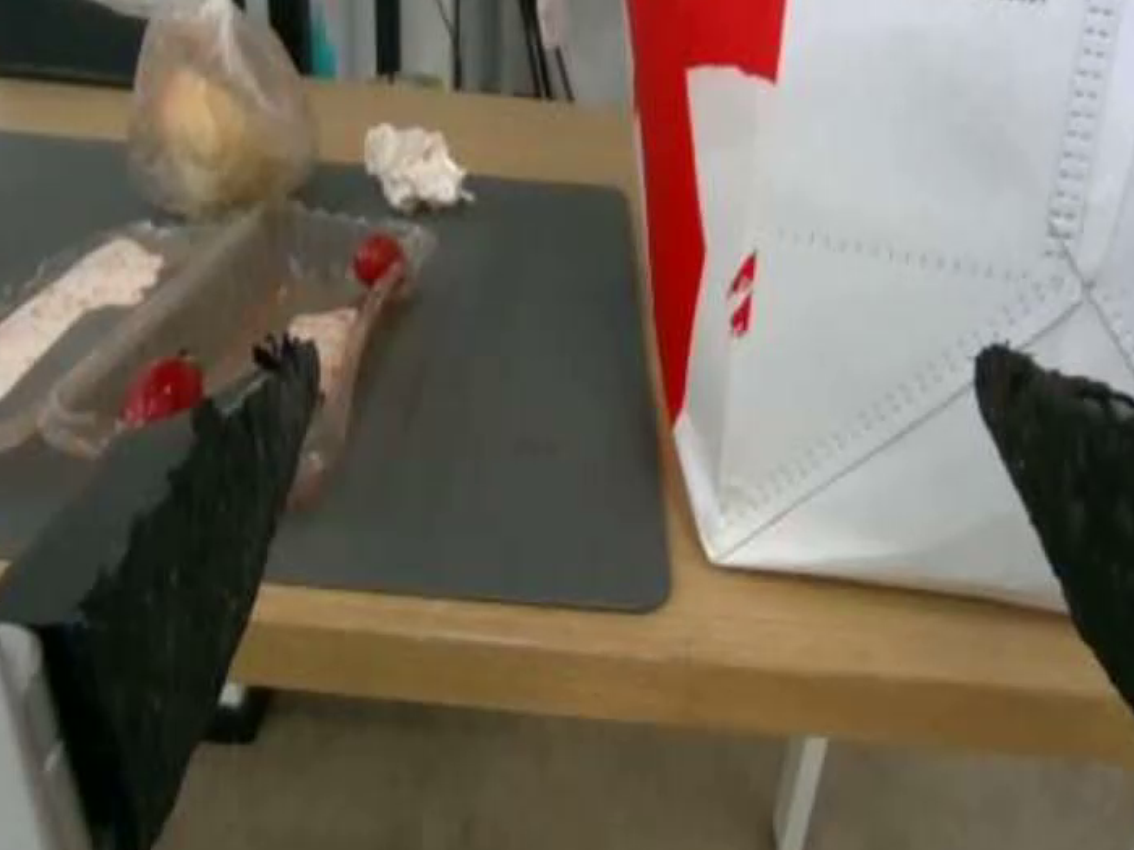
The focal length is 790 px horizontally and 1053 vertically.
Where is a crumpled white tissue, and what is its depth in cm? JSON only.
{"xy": [413, 167], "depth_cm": 55.6}
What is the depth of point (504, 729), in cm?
127.2
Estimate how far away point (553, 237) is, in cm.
53.1
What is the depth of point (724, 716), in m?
0.259
